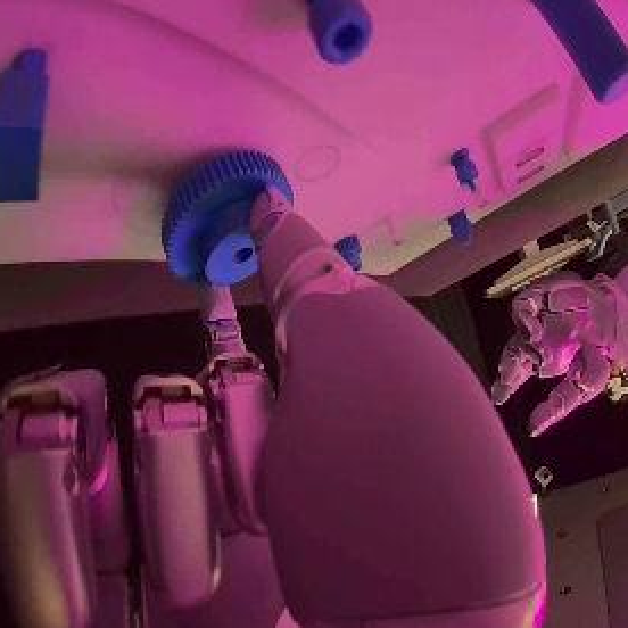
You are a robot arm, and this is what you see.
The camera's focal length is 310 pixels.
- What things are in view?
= A robot hand holding a blue gear, other blue parts on a pale surface, and a second robot hand on the right.
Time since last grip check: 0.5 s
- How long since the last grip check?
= The last grip check was 0.5 s ago.
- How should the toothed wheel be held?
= Gently pinched, without stressing its teeth.
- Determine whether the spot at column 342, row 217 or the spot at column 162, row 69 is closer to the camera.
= spot at column 162, row 69
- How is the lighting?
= The scene has a strong pink-magenta tint with dark areas in the background.
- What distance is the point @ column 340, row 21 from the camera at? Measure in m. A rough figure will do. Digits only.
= 0.05
